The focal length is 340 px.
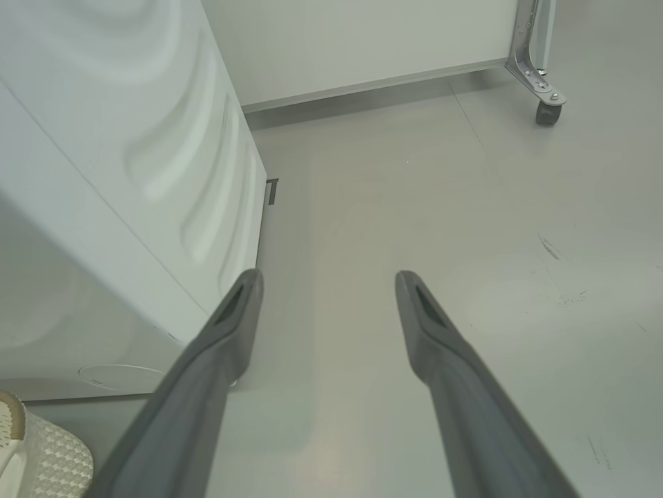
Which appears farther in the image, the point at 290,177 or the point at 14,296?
the point at 290,177

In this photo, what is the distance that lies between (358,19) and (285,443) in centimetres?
71.1

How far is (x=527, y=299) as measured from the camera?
46.2 centimetres

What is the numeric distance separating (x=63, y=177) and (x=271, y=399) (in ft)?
1.102

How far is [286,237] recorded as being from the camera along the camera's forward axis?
23.56 inches

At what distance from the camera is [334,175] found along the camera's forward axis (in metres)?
0.688

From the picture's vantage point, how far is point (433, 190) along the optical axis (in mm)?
618

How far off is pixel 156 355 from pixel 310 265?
27.7cm

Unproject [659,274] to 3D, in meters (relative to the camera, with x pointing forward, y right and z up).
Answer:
(0.454, 0.431, -0.033)

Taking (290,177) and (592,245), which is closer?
(592,245)

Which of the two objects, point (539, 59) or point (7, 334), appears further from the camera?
point (539, 59)

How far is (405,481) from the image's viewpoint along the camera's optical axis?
0.351 meters

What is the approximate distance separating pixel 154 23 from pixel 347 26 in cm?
42.8

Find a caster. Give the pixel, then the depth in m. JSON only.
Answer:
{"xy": [545, 114], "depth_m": 0.669}

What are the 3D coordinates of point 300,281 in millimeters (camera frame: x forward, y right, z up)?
(534, -52, -50)

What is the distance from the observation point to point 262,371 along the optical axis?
45.0 centimetres

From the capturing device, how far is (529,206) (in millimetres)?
561

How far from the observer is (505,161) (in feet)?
2.088
